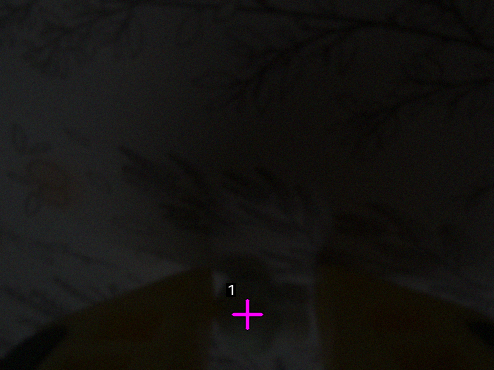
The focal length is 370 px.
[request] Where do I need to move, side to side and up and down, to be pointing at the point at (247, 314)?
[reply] 0.4 cm left, 0.4 cm down
